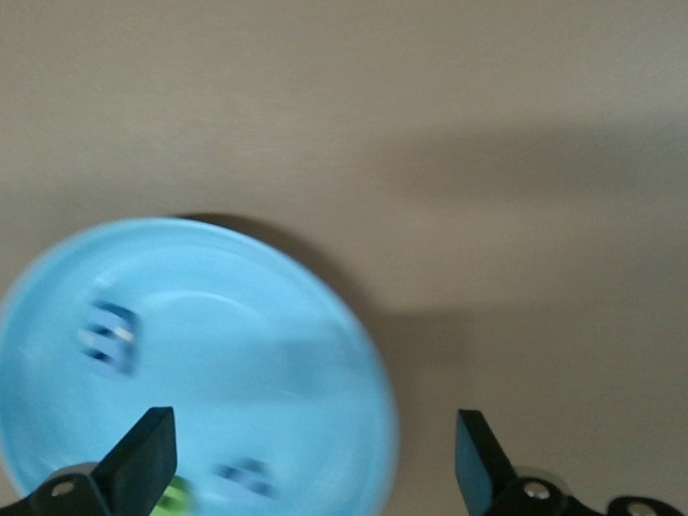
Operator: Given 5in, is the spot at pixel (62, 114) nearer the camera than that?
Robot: no
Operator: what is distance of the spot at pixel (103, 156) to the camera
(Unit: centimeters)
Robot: 23cm
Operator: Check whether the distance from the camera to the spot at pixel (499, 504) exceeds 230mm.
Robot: no
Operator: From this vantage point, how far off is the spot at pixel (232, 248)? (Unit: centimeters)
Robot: 22cm
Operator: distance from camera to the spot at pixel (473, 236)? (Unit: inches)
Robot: 9in
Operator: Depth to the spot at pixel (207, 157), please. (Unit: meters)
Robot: 0.23m
